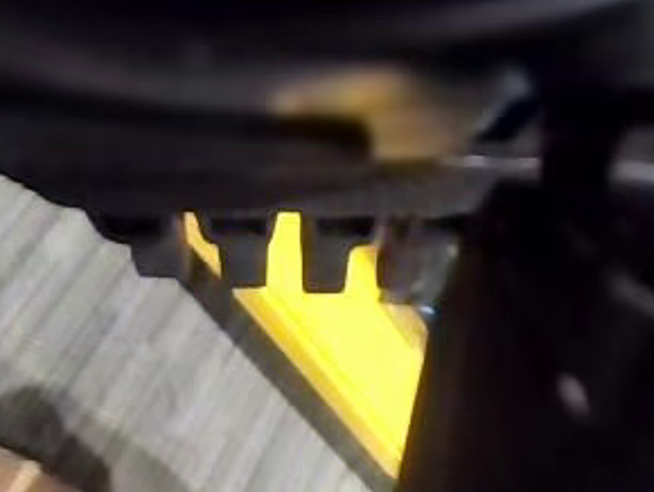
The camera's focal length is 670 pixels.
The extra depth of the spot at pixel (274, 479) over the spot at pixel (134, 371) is 0.21 m.
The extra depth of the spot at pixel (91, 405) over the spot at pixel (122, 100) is 0.76 m.
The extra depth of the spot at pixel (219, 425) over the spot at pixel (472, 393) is 0.93 m.
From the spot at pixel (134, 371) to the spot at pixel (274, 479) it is 0.35 m.
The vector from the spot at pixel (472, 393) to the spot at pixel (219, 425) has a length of 0.98 m.
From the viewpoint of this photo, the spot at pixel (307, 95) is 0.05 m away.
